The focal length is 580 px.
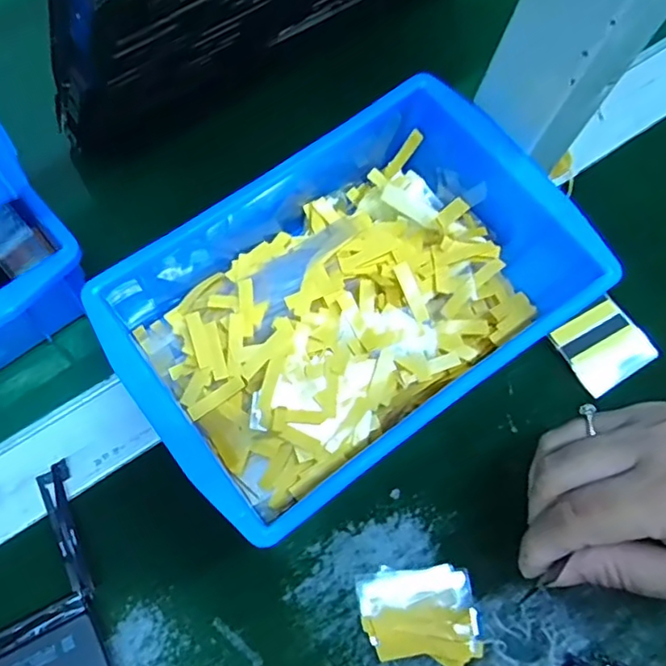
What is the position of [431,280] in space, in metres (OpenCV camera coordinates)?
(0.045, -0.024, 0.285)

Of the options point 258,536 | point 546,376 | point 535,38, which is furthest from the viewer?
point 546,376

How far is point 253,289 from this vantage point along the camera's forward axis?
0.277 meters

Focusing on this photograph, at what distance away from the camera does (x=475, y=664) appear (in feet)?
0.842

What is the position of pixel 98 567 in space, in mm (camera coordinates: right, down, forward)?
(-111, 110, 253)

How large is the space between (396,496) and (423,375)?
2.39 inches

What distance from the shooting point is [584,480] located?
0.222 metres

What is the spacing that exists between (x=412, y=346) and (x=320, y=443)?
0.210 feet

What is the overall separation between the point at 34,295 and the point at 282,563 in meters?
0.166

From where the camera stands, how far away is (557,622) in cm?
26.9

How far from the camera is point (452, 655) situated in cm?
25.5

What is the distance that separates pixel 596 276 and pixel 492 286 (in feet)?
0.168

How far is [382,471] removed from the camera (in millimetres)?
284

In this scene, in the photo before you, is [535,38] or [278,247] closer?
[535,38]

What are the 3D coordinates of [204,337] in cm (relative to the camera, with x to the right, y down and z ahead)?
(-6.3, 0.3, 27.0)

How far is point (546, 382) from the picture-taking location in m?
0.312

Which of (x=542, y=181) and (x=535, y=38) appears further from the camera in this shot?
(x=542, y=181)

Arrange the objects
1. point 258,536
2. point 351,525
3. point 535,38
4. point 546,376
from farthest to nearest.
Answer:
point 546,376 → point 351,525 → point 535,38 → point 258,536

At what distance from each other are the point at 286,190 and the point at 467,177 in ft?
0.293

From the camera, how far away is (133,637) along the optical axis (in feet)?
0.795

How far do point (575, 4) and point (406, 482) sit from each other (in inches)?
8.08

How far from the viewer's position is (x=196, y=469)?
0.705 feet

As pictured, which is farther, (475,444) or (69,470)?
(475,444)
